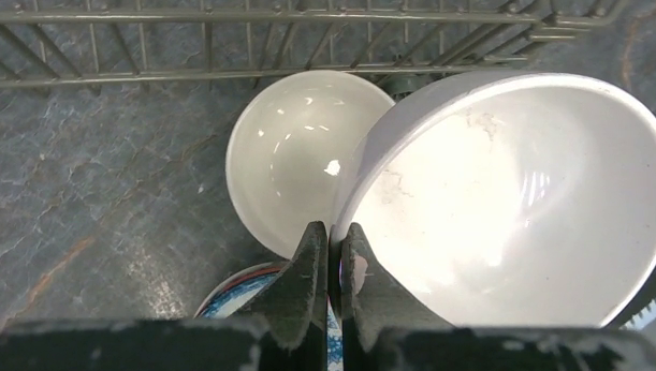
The spot at 654,29 has a depth from the camera of 44 cm.
The picture puts the spot at 570,82 at a depth of 12 cm.
From the camera, the spot at 347,136 is more distant than the spot at 452,93 by 18 cm.
The estimated depth of the spot at 222,267 from the camera is 34 cm.
In camera coordinates, the spot at 50,13 has a depth of 18 cm.
The z-distance from the camera to the spot at 413,184 is 17 cm.
A straight line from the spot at 50,13 to the spot at 222,267 would be 21 cm long.
